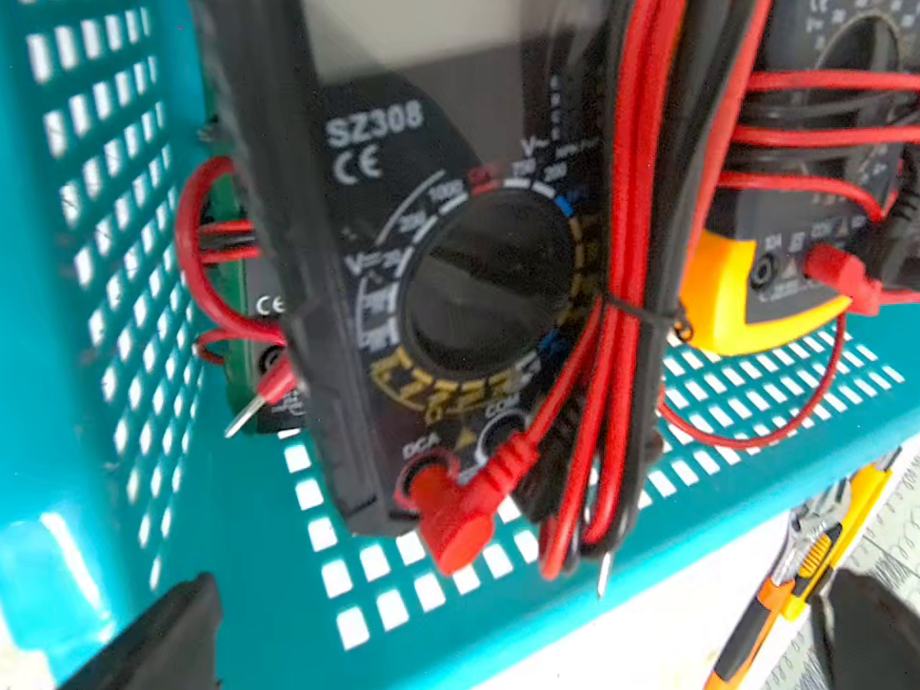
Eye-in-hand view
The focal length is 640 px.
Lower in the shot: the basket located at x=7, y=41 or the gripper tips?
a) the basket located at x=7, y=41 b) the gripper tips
b
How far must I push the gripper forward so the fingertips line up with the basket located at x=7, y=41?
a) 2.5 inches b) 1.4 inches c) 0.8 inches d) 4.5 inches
c
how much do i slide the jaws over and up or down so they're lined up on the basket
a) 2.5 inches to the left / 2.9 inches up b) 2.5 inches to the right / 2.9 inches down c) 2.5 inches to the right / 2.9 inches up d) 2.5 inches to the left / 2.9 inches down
a
